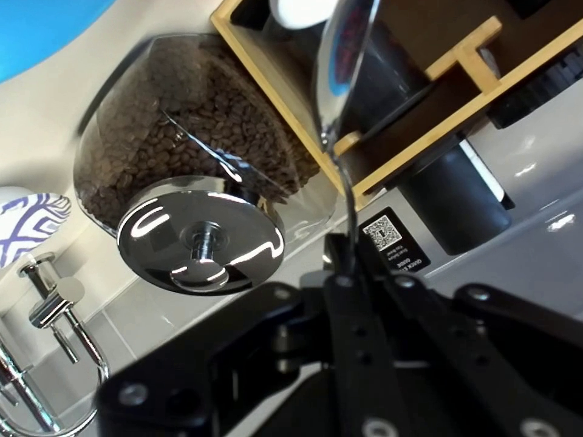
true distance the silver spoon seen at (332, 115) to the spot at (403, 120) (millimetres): 217
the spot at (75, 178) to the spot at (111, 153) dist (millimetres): 65
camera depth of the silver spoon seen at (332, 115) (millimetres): 151
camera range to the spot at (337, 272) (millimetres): 138
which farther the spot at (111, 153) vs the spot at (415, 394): spot at (111, 153)
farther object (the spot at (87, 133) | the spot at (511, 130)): spot at (511, 130)
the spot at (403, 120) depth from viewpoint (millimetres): 352
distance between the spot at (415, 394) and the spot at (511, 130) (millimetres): 403
